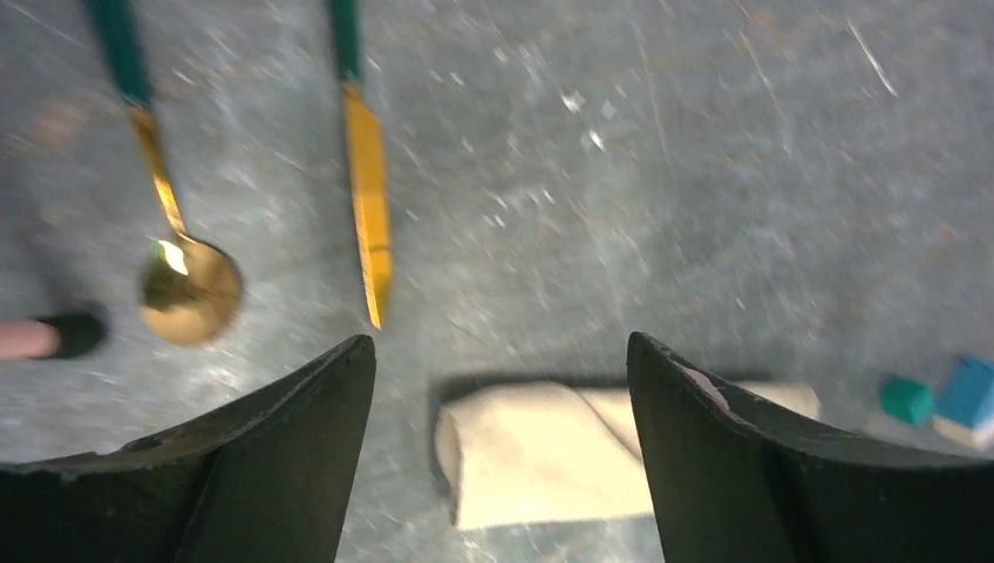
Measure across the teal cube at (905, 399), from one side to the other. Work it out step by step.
Physical span ≈ 3.4 cm
Opposite edges: (898, 418), (914, 380)
Apparent span = √((914 − 898)² + (418 − 380)²) = 41 px
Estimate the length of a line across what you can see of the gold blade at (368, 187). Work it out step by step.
Physical span ≈ 11.3 cm
Opposite edges: (360, 95), (381, 324)
Apparent span = √((381 − 360)² + (324 − 95)²) = 230 px
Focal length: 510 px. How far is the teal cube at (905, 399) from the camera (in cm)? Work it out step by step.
Depth = focal length × physical span / apparent span = 510 × 3.4 / 41 = 42.3 cm
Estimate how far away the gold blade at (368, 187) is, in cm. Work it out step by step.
Depth = focal length × physical span / apparent span = 510 × 11.3 / 230 = 25.1 cm
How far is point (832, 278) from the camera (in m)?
0.376
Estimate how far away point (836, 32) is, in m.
0.328
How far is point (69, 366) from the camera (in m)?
0.221
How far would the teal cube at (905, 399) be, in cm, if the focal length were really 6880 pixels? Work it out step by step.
Depth = focal length × physical span / apparent span = 6880 × 3.4 / 41 = 570.5 cm
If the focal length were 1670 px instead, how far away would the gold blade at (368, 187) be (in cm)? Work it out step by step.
Depth = focal length × physical span / apparent span = 1670 × 11.3 / 230 = 82.0 cm
